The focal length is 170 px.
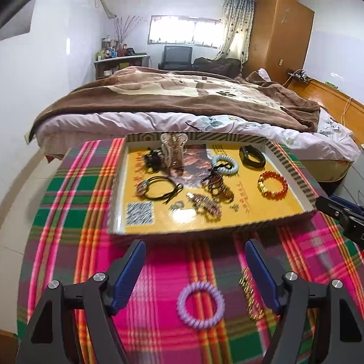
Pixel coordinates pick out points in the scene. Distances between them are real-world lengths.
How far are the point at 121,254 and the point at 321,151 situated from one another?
0.972 meters

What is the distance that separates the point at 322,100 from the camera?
115.9 centimetres

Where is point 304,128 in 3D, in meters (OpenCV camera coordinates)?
(0.679, -0.322, 0.759)

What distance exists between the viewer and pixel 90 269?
6.57 inches

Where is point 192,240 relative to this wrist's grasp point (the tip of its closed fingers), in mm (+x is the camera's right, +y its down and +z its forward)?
(2, 28, 79)

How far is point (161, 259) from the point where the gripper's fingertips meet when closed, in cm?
8.4

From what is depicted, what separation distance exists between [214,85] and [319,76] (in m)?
1.340

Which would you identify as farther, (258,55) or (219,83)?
(258,55)

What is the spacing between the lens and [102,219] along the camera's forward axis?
0.730ft

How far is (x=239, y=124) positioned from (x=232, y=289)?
0.607 m

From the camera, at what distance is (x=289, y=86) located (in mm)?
1648

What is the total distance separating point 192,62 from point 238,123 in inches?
89.08

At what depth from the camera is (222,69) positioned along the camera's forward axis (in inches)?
77.82

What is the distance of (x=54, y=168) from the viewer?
1078 mm

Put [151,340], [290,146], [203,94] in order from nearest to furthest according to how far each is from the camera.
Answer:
[151,340], [290,146], [203,94]

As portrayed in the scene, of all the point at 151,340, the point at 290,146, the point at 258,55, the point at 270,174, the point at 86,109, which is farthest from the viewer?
the point at 258,55

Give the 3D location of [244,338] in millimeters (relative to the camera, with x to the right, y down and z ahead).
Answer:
(62, 165, 115)

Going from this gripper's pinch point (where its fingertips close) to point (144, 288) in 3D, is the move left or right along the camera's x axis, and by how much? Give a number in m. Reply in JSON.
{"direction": "left", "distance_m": 0.054}

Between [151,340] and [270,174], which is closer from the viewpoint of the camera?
[151,340]

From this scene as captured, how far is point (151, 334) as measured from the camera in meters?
0.121

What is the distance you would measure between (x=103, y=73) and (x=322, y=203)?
2.794m

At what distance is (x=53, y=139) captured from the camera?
0.576 m

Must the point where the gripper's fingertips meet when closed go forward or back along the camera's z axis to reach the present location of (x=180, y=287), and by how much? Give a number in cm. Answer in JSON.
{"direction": "forward", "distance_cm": 3.7}

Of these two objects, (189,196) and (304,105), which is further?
(304,105)

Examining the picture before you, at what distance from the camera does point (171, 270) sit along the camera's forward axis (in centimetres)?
17.8

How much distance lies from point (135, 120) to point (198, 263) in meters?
0.566

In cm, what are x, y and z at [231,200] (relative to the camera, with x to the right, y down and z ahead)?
(7.6, 2.9, 25.9)
